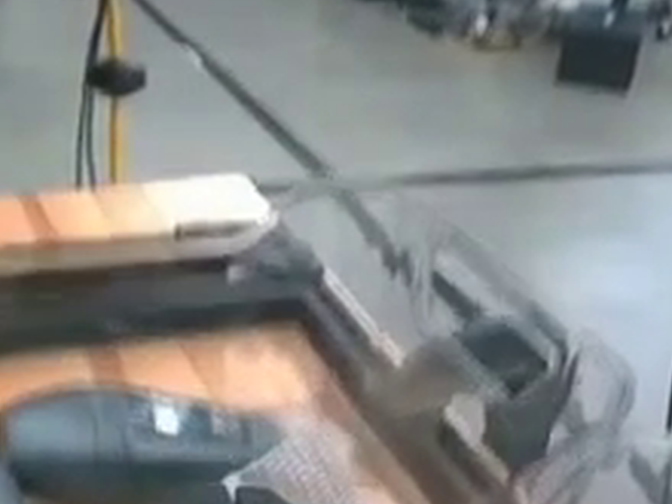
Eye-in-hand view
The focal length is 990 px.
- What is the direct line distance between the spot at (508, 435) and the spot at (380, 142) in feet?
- 10.1 ft.
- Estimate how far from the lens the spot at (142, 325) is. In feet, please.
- 1.5 ft.
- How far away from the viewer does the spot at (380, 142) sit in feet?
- 11.2 ft.
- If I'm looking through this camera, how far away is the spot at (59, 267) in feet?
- 1.6 ft.
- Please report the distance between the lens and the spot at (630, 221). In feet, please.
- 9.9 ft.
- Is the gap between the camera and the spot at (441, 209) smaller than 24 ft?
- Yes.
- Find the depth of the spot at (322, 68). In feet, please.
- 13.4 ft.
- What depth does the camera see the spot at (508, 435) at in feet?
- 1.2 ft.
